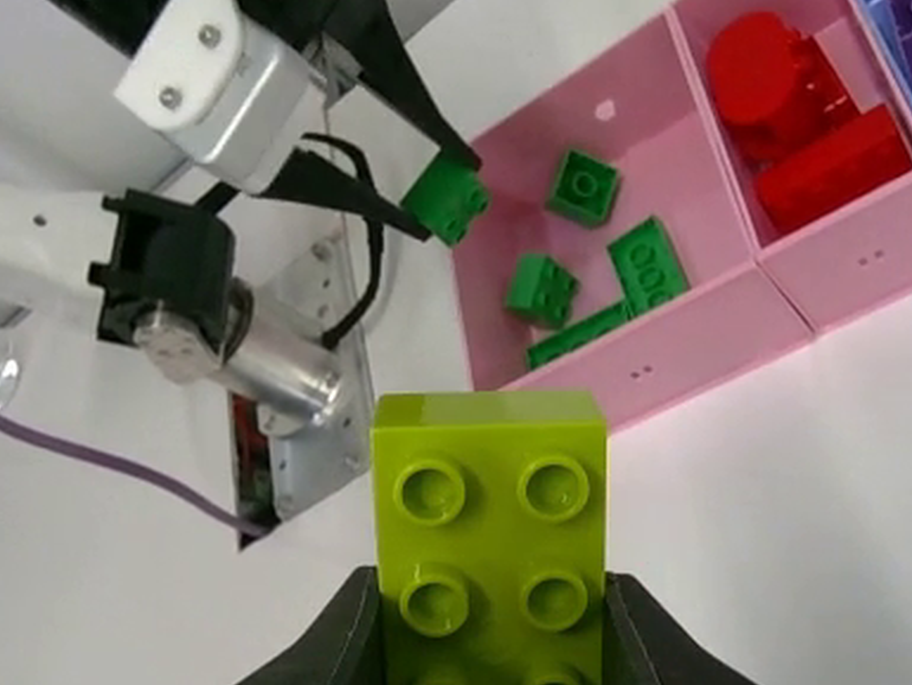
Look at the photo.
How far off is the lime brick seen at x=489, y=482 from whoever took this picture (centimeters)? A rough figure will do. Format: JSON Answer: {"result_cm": 13}
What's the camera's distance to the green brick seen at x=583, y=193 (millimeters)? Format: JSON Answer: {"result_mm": 518}
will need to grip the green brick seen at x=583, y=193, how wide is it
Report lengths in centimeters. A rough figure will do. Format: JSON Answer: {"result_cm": 4}
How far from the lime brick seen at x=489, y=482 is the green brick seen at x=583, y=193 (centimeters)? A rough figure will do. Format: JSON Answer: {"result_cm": 42}
